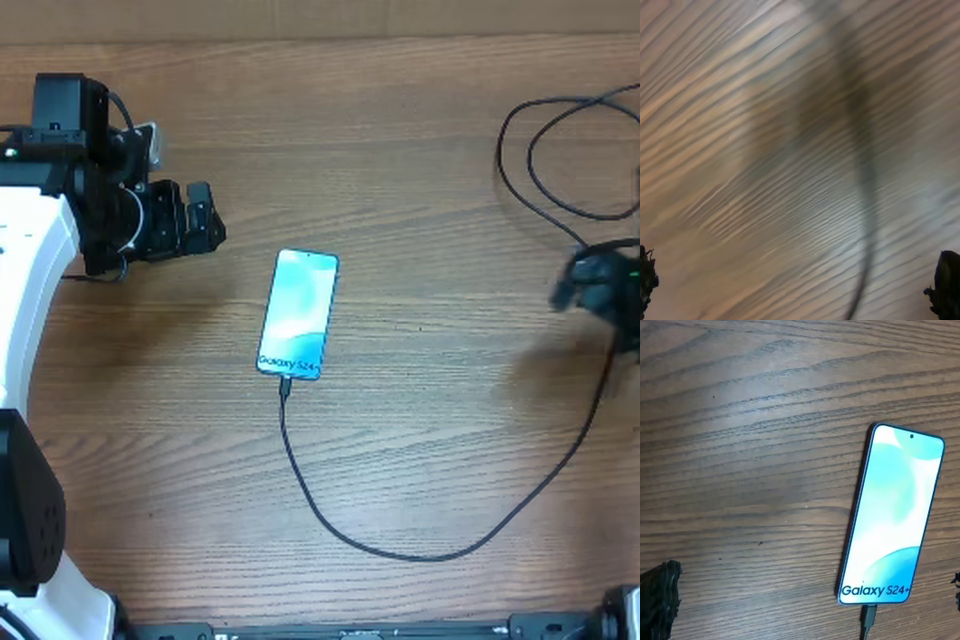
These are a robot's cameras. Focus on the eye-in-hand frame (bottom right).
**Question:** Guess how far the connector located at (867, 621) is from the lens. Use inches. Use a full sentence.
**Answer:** From the lens, the connector located at (867, 621) is about 10.6 inches away.

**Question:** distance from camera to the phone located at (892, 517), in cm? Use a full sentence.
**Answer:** The z-distance from the camera to the phone located at (892, 517) is 25.4 centimeters.

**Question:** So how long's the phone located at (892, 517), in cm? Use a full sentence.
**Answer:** Measured along its longest side, the phone located at (892, 517) is about 15.7 centimeters.

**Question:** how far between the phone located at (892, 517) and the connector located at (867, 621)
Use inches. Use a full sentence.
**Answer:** As the crow flies, the phone located at (892, 517) to the connector located at (867, 621) is 4.0 inches.

